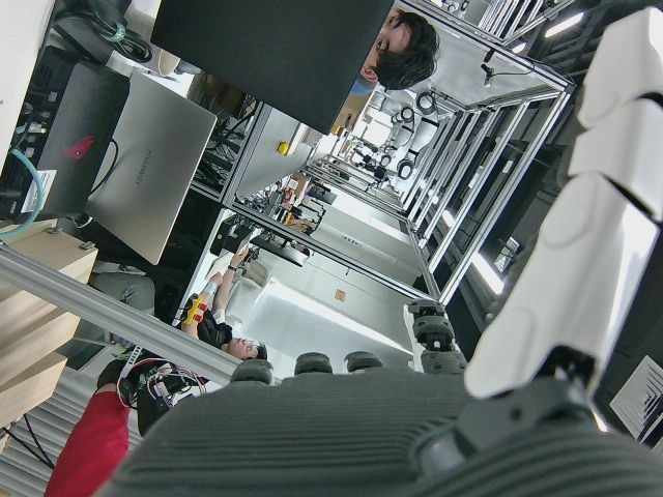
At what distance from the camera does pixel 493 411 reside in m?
0.07

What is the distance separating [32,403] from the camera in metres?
0.91

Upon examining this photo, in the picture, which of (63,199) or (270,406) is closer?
(270,406)

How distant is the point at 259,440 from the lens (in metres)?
0.08

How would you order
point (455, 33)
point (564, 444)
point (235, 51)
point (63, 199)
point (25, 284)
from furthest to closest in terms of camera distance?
point (455, 33) > point (63, 199) > point (235, 51) > point (25, 284) > point (564, 444)

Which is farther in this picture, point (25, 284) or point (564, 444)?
point (25, 284)

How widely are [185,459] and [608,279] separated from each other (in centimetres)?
7.0

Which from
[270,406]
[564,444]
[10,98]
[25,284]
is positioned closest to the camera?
[564,444]

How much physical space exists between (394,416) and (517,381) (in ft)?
0.07

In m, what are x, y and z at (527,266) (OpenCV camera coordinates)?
(0.033, 0.002, 0.082)

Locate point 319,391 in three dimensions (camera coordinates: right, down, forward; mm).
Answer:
(-3, 27, 91)

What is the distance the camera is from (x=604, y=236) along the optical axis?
0.239 feet

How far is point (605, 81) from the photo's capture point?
0.09 meters

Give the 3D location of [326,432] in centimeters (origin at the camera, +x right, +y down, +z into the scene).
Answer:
(-0.1, 3.0, 7.9)

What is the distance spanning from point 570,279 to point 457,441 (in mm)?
31

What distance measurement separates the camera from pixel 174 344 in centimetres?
61.7

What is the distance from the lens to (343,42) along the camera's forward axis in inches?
26.28

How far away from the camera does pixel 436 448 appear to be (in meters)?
0.07

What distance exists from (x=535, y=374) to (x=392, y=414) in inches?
1.00

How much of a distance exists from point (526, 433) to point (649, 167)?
0.05 metres

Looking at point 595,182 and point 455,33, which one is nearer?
point 595,182

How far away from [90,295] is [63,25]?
1.200ft

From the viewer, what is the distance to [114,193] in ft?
3.12
